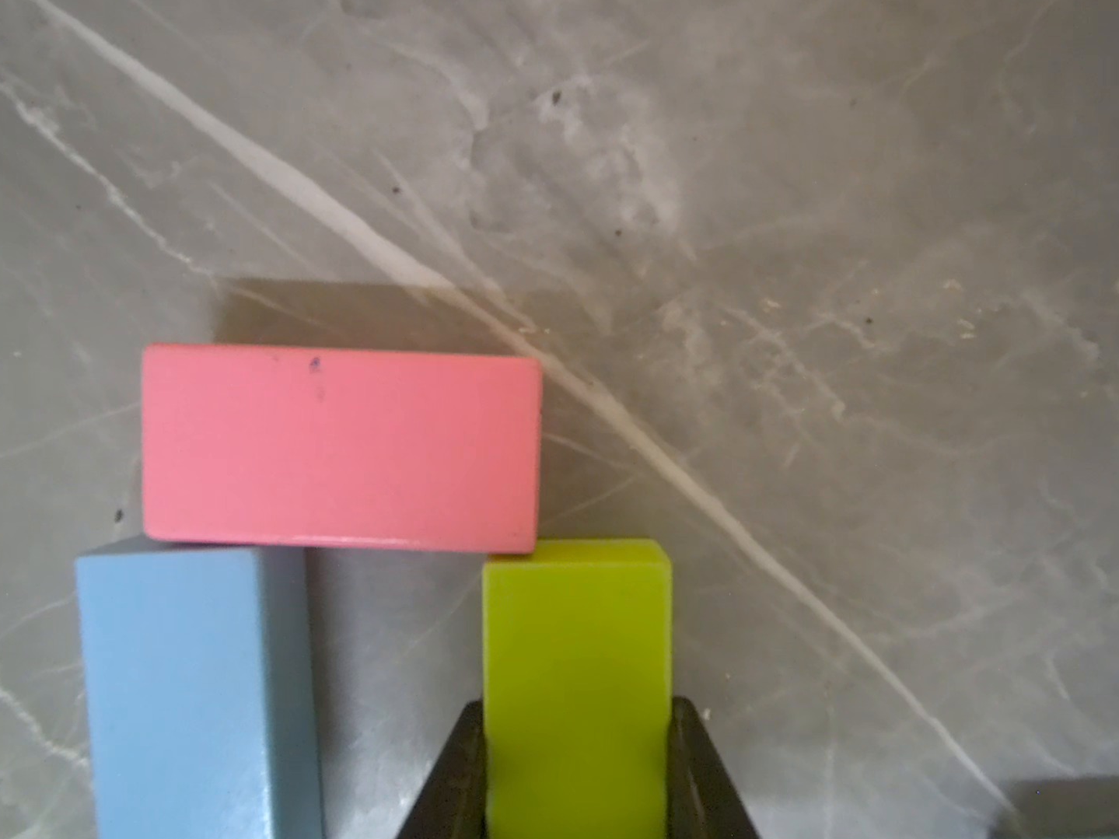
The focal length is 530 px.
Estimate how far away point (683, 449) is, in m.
0.096
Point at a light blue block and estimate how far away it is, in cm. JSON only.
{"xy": [191, 713], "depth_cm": 8.3}
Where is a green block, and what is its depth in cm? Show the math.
Pixel: (575, 630)
Edge pixels: (484, 716), (672, 716)
Apparent span = 672 - 484 = 188 px
Real span ≈ 2.9 cm
Depth = focal length * real span / apparent span = 530 * 2.9 / 188 = 8.2 cm
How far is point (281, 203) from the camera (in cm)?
9.2
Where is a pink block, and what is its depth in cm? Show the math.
Pixel: (340, 445)
Edge pixels: (142, 441), (539, 455)
Apparent span = sqrt((539 - 142)^2 + (455 - 441)^2) = 397 px
Real span ≈ 6.0 cm
Depth = focal length * real span / apparent span = 530 * 6.0 / 397 = 8.0 cm
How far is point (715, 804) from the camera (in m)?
0.069
